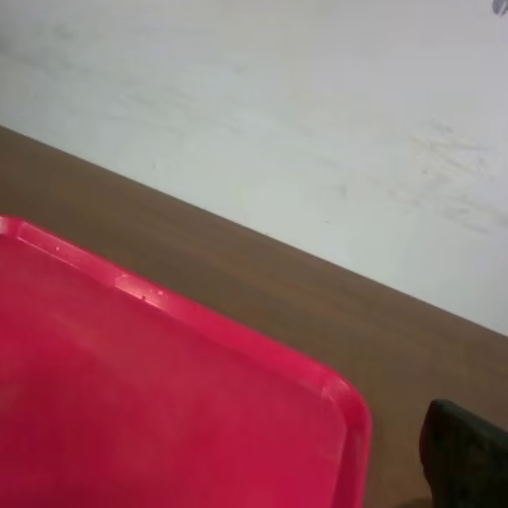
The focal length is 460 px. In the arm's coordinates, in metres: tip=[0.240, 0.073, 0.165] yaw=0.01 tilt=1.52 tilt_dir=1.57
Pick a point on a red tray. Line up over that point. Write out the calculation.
Red tray: pixel (158, 409)
Going straight down, the gripper lands: below the picture
Error right in the picture ≈ 0.013 m
Error up in the picture ≈ 0.165 m
Picture right, in the arm's axes = (cos(yaw), sin(yaw)) = (cos(0.01), sin(0.01)) = (1.000, 0.010)
Picture up, in the arm's axes = (-sin(yaw), cos(yaw)) = (-0.010, 1.000)
Move = error right × picture right + error up × picture up = 0.013 × (1.000, 0.010) + 0.165 × (-0.010, 1.000) = (0.011, 0.165) m
New position = tip + move = (0.240, 0.073) + (0.011, 0.165) = (0.251, 0.238) m
Distance to move = √(0.011² + 0.165²) = 0.165 m
Lined up before the move (within 0.02 m)? 0.165 ≥ 0.02, so no
